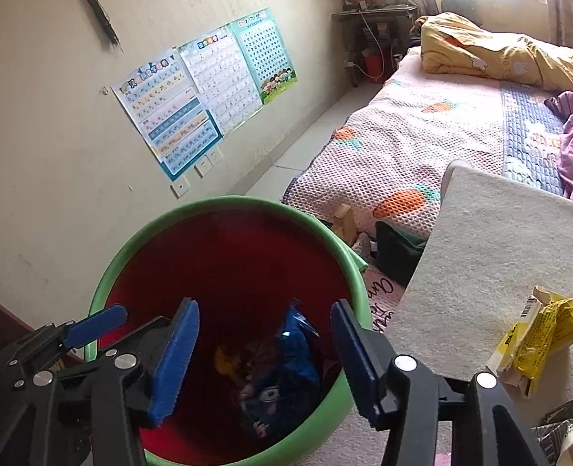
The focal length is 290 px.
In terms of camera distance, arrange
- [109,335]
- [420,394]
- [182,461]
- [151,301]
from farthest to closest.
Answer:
[151,301] > [109,335] > [182,461] > [420,394]

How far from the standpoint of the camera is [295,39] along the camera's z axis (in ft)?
5.780

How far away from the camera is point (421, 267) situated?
244mm

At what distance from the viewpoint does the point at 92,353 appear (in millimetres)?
194

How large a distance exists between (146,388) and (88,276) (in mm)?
1410

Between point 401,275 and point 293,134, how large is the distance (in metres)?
1.575

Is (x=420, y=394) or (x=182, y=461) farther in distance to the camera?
(x=182, y=461)

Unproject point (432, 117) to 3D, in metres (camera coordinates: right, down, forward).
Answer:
(0.573, -0.443, 0.972)

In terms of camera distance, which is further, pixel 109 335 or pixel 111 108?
pixel 111 108

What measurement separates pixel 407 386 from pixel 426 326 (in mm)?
162

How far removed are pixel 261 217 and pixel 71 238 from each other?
1.205 m

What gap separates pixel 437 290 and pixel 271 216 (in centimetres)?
16.2

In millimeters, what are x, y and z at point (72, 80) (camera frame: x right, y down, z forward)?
(-861, -632, 842)

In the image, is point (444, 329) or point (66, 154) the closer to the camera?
point (444, 329)

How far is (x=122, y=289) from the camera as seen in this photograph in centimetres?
25.1

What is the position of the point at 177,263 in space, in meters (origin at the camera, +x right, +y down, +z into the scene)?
(-0.115, 0.033, 0.293)

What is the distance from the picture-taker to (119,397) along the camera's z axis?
0.193 ft

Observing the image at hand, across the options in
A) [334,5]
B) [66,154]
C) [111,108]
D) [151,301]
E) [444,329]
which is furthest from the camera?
[334,5]

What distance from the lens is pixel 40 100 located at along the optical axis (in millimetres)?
762

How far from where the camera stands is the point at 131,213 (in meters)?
1.263

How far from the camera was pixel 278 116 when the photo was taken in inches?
73.30

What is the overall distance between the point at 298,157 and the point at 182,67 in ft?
3.131

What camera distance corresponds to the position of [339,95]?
235.4cm
